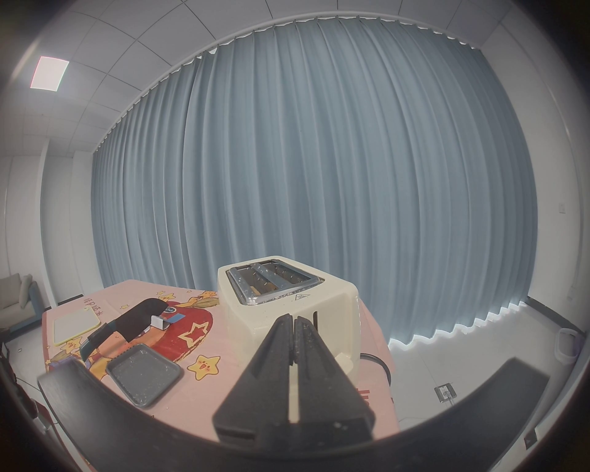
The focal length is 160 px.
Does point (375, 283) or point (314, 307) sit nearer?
point (314, 307)

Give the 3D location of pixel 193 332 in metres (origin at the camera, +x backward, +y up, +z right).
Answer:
(-0.295, -0.223, -0.234)

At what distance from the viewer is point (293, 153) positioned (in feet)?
2.987

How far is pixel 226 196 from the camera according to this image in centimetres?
101.2

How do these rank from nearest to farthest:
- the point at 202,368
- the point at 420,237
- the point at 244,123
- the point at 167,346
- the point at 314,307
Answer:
the point at 314,307 < the point at 202,368 < the point at 167,346 < the point at 420,237 < the point at 244,123

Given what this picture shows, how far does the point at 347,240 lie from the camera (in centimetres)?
92.3

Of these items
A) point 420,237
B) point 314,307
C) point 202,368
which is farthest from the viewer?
point 420,237

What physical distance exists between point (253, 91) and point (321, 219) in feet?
3.409

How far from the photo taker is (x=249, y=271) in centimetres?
24.5

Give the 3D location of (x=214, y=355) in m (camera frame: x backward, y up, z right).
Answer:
(-0.231, -0.222, -0.148)

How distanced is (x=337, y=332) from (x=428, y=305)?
1218mm

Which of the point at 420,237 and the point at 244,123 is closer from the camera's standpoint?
the point at 420,237

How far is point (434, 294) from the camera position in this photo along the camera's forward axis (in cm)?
84.1

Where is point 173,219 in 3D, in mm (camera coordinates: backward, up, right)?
(-1114, 130, -999)

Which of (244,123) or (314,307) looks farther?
(244,123)

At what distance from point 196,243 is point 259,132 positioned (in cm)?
91.4

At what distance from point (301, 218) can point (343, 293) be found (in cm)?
82.2

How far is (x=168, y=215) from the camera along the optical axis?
1122 millimetres

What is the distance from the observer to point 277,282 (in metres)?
0.179

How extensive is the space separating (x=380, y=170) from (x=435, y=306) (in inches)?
40.16

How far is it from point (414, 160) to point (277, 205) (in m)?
0.900

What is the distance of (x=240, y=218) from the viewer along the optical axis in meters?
1.005

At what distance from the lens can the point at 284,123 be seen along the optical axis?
873 millimetres
